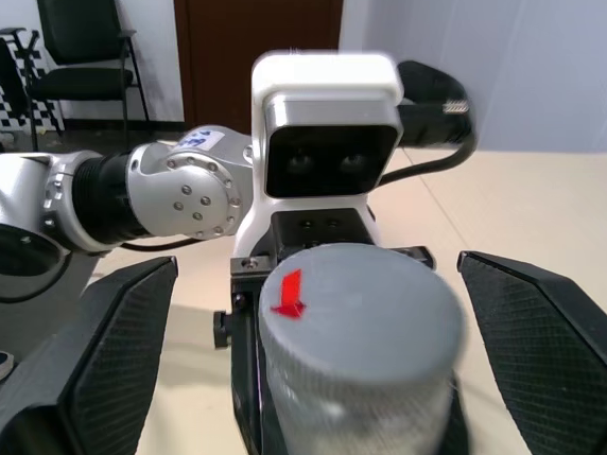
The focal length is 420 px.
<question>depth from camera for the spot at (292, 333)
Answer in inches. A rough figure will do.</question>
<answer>3</answer>
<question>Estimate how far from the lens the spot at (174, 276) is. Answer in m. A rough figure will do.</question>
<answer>0.10</answer>
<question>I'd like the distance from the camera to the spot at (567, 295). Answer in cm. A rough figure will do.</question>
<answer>7</answer>
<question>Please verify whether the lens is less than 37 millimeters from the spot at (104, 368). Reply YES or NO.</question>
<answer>NO</answer>
